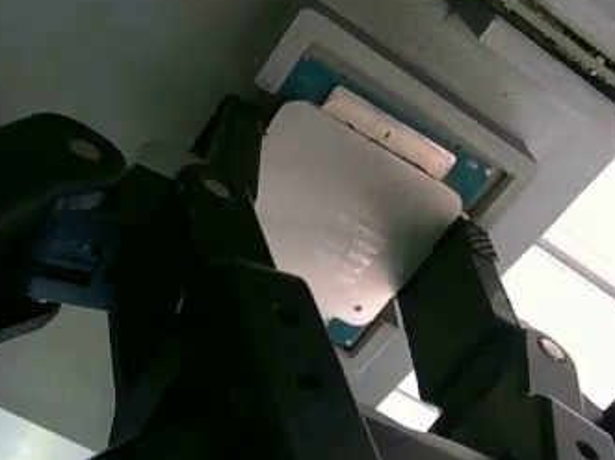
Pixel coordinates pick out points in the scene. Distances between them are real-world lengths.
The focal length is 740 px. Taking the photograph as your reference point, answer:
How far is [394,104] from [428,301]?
0.040 metres

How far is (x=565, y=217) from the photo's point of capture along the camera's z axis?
0.172 metres

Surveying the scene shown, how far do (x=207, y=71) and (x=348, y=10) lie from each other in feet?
0.101

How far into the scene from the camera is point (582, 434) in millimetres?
98

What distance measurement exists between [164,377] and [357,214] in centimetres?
6.5

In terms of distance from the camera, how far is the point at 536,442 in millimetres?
95

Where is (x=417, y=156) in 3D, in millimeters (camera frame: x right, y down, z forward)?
(22, -14, 146)

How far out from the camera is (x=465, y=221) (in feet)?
0.493

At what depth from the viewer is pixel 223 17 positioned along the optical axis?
144 mm

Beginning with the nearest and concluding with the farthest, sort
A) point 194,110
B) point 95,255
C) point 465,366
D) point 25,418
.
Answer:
point 95,255 → point 465,366 → point 194,110 → point 25,418

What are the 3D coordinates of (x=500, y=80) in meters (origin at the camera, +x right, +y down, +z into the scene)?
(0.039, -0.030, 0.148)

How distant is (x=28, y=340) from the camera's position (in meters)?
0.182

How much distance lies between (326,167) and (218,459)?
0.078m

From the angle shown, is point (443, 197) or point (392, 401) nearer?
point (443, 197)

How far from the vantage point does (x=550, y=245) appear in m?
0.176

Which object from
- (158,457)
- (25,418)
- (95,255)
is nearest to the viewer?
(158,457)

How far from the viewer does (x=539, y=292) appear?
183 millimetres

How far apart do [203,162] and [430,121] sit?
46mm

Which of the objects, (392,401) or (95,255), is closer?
(95,255)

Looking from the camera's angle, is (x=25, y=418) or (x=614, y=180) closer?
(x=614, y=180)

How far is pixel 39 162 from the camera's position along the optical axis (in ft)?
0.329

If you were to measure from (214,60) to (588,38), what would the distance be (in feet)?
0.231

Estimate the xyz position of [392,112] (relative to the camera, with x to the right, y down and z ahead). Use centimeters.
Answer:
(1.6, -2.3, 14.2)
